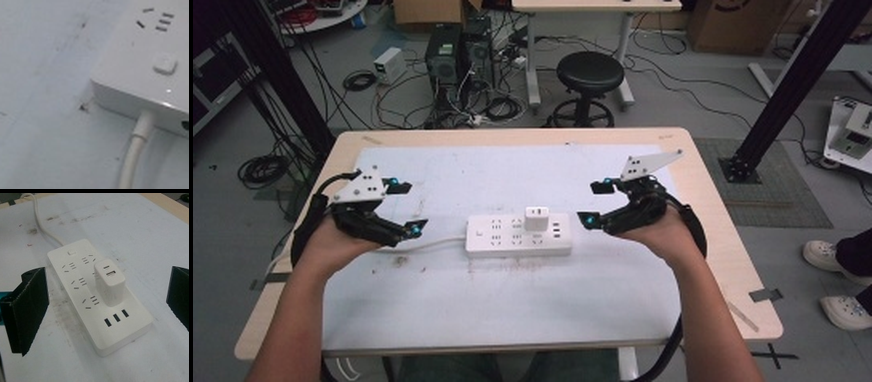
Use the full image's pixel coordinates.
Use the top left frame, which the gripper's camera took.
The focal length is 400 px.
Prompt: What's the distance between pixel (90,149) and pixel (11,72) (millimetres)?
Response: 90 millimetres

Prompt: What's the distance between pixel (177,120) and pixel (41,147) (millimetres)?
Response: 88 millimetres

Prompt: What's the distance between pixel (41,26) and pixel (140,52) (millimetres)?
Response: 102 millimetres

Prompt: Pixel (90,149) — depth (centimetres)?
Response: 25.6 centimetres

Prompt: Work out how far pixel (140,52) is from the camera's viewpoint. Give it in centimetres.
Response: 25.5 centimetres

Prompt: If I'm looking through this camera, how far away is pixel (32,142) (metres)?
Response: 0.264 metres

